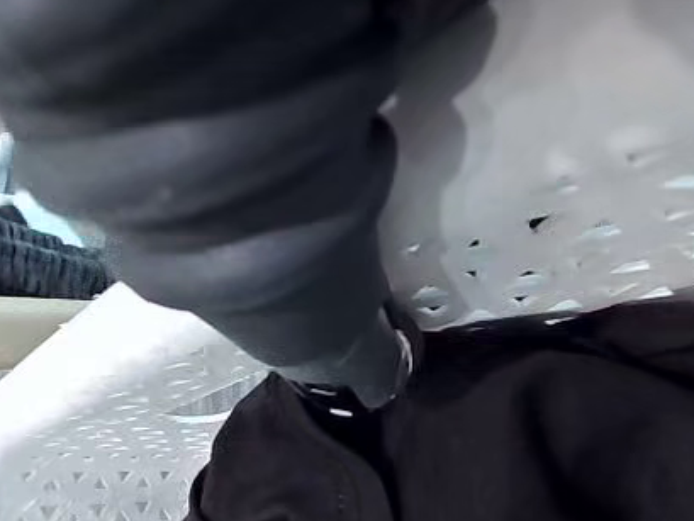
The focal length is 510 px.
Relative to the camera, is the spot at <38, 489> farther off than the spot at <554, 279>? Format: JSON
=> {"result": true}
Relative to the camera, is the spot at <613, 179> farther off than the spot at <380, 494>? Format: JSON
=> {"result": false}
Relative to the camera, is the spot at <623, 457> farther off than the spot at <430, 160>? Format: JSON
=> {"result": true}
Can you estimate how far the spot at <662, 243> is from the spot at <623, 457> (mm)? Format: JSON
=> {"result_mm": 49}
